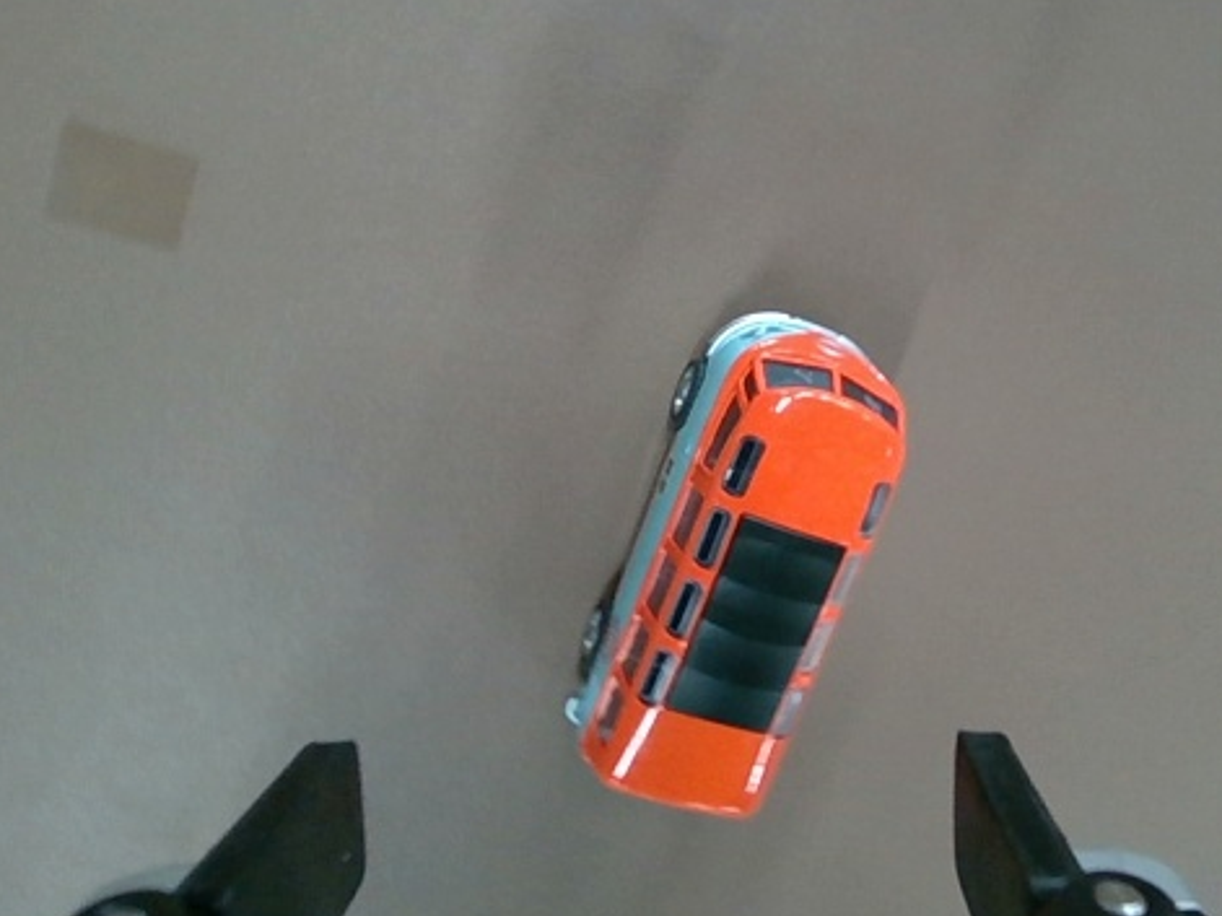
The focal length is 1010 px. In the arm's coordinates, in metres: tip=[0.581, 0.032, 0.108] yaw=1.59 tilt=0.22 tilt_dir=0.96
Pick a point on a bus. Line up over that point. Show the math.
Bus: at (753, 561)
Going straight down, the gripper lands at: (613, 513)
Offset right in the picture ≈ 0.029 m
Offset up in the picture ≈ 0.004 m
Picture right, in the arm's axes = (cos(yaw), sin(yaw)) = (cos(1.59), sin(1.59)) = (-0.019, 1.000)
Picture up, in the arm's axes = (-sin(yaw), cos(yaw)) = (-1.000, -0.019)
Move = offset right × picture right + offset up × picture up = 0.029 × (-0.019, 1.000) + 0.004 × (-1.000, -0.019) = (-0.005, 0.029) m
New position = tip + move = (0.581, 0.032) + (-0.005, 0.029) = (0.576, 0.061) m
Length of the move = √((-0.005)² + 0.029²) = 0.029 m
Lined up to begin with (within 0.02 m)? 0.029 ≥ 0.02, so no
